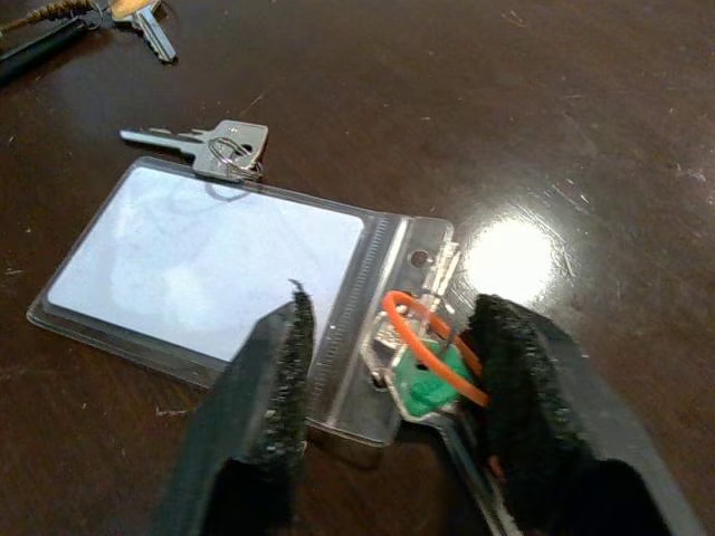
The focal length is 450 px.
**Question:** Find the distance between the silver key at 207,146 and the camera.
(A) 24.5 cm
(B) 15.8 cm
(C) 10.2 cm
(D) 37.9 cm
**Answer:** (B)

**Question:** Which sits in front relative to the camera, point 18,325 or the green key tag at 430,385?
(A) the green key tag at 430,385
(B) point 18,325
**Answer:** (A)

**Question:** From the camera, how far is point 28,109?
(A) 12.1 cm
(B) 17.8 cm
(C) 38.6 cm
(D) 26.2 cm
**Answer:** (B)

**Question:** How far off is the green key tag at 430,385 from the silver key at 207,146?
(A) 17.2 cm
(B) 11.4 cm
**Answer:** (B)

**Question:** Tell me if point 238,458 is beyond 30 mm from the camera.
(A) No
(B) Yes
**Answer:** (B)

